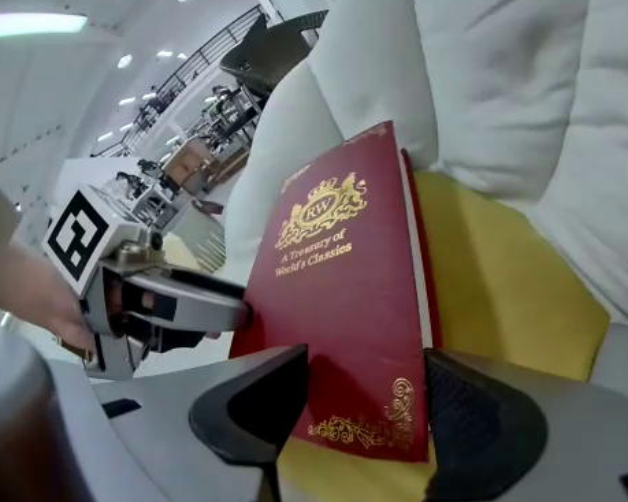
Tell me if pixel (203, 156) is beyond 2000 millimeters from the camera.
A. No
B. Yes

B

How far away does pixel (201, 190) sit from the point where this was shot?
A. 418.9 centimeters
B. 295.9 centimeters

B

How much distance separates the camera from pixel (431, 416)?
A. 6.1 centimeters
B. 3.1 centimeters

A

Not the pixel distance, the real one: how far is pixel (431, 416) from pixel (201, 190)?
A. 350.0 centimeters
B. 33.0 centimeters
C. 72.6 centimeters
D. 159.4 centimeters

A

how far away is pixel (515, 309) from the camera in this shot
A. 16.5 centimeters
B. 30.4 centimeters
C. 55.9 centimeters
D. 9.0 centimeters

D

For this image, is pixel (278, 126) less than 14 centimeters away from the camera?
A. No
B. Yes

A

